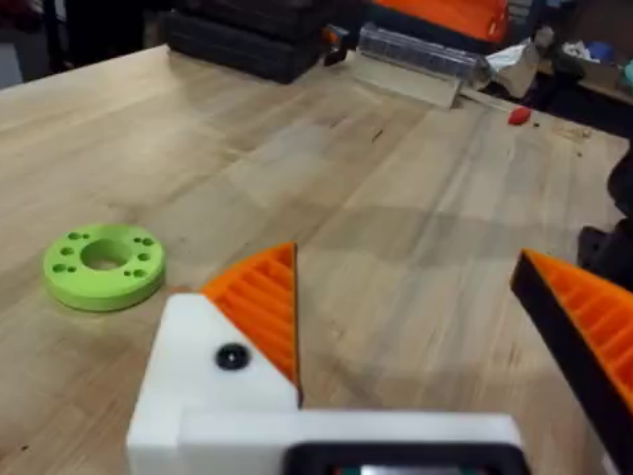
| the spot at <326, 293> range from camera | 40.9 centimetres |
| the disc @ <103, 268> camera distance | 37.6 centimetres |
| the spot at <381, 181> depth estimate | 58.4 centimetres |
| the spot at <303, 347> vs the spot at <306, 65> nearer | The spot at <303, 347> |
| the spot at <504, 143> camera range | 75.2 centimetres |
| depth of the spot at <153, 58> | 76.2 centimetres |
| viewer distance to the spot at <617, 21> | 180.0 centimetres |
